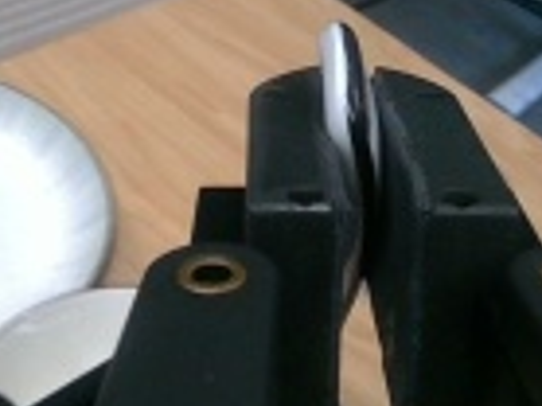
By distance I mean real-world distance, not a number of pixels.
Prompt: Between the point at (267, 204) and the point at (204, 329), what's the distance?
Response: About 1.7 cm, straight-line.

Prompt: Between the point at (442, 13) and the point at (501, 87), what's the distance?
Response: About 29.8 cm, straight-line.

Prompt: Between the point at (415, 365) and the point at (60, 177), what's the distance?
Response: About 35.6 cm, straight-line.

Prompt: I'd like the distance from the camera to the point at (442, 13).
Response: Roughly 200.5 cm.

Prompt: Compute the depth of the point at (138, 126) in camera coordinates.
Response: 49.8 cm, roughly.

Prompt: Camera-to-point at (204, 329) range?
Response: The camera is 6.6 cm from the point at (204, 329).

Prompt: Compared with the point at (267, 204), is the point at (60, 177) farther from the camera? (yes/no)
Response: yes

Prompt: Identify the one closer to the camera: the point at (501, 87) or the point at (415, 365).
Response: The point at (415, 365) is closest.

